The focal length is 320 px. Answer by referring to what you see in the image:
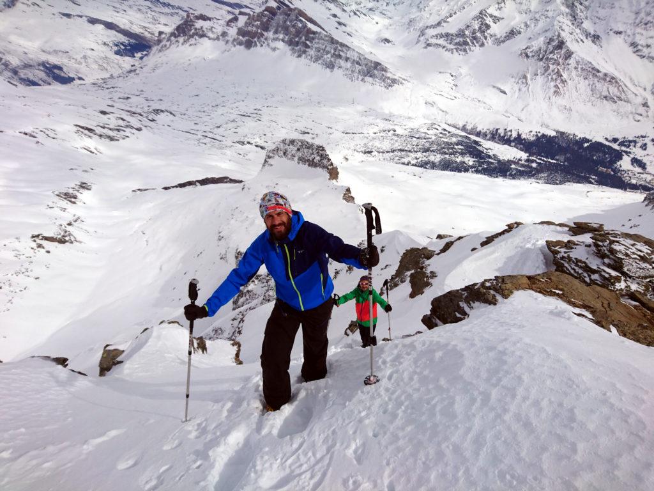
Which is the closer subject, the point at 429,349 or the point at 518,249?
the point at 429,349

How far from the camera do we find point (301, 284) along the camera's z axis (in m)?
4.40

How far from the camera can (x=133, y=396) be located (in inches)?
263

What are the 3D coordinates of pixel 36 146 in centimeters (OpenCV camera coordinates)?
(-5715, -1938, 6281)

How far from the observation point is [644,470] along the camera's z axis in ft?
7.55

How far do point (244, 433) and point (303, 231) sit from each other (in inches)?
105

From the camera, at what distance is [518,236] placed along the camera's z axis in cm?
1556

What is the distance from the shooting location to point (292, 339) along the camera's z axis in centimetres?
466

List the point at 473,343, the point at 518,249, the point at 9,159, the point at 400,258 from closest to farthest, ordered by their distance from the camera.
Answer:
the point at 473,343 < the point at 518,249 < the point at 400,258 < the point at 9,159

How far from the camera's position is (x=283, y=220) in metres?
4.25

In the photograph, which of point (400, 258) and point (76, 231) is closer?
point (400, 258)

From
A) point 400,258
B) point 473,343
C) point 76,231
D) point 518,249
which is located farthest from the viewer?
point 76,231

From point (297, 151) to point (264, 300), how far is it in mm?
29991

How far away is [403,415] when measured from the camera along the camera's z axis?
11.7ft

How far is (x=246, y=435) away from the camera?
400cm

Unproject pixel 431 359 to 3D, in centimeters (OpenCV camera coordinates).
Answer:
(146, 159, 446)

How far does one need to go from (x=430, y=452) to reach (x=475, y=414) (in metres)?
0.63

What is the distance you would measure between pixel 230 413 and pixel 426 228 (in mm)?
44554

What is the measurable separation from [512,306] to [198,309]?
623 cm

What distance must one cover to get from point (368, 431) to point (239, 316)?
880 inches

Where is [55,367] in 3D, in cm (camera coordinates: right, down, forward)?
(-659, 297, 775)

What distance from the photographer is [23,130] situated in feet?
228
